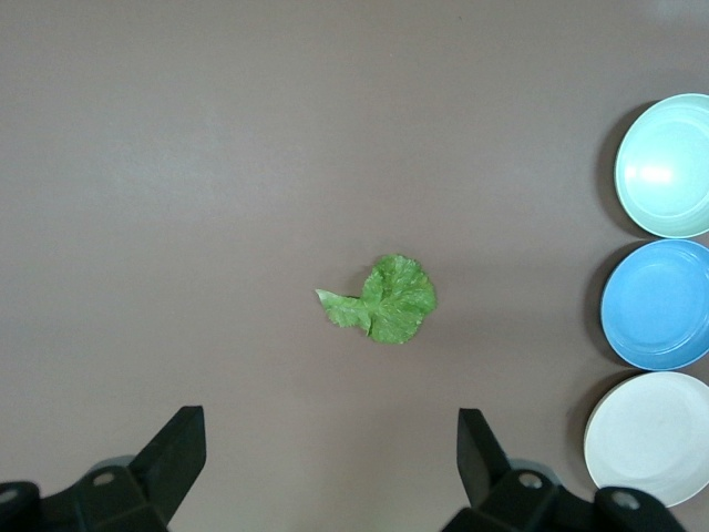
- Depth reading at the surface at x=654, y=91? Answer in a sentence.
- The surface at x=654, y=91 has a depth from the camera of 23.7 inches.
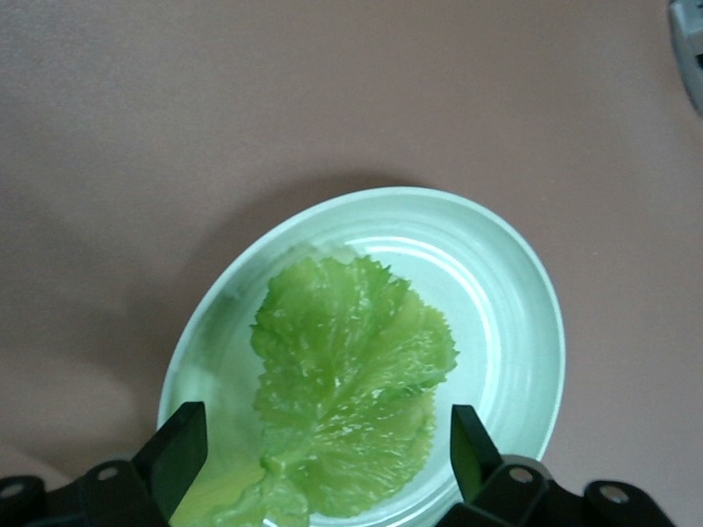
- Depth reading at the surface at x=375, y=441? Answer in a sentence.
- The surface at x=375, y=441 has a depth from the camera of 6.7 inches.
